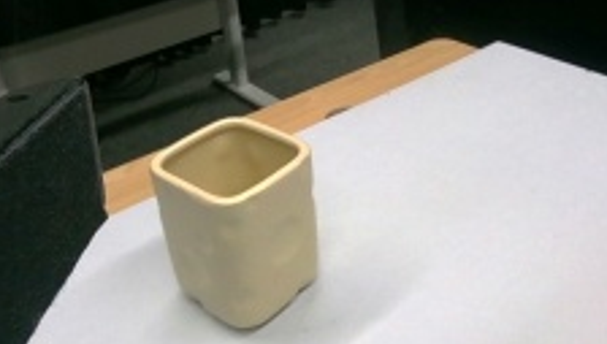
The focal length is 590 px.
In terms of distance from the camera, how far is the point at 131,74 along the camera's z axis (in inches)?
90.50

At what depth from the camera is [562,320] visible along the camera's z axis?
37.6 cm

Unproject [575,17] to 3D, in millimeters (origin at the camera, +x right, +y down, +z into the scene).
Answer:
(542, -307, 1129)

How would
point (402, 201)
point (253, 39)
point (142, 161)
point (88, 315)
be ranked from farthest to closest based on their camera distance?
point (253, 39) > point (142, 161) > point (402, 201) > point (88, 315)

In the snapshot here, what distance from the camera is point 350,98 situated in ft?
2.251

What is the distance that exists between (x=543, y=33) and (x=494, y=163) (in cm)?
84.9

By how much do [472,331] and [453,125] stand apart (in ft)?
0.854

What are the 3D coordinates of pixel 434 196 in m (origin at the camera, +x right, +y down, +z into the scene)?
(0.110, 0.020, 0.492)

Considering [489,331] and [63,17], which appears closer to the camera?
[489,331]

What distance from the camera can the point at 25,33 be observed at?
76.20 inches

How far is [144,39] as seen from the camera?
187.5 centimetres

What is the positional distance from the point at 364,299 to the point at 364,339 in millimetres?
33

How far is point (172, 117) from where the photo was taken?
2012 mm

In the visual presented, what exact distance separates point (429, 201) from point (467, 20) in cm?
114.8

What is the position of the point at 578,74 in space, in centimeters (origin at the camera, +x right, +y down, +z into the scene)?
(31.5, -11.2, 65.5)

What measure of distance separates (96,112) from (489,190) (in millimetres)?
1857

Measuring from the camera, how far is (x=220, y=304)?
0.378 m

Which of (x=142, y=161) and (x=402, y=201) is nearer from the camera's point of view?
(x=402, y=201)

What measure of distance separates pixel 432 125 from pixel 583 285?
0.236 m

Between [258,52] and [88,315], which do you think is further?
[258,52]

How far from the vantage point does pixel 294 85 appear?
2.140m

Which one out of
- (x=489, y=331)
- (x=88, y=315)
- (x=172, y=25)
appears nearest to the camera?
(x=489, y=331)

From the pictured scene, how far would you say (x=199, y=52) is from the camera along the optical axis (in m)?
2.486
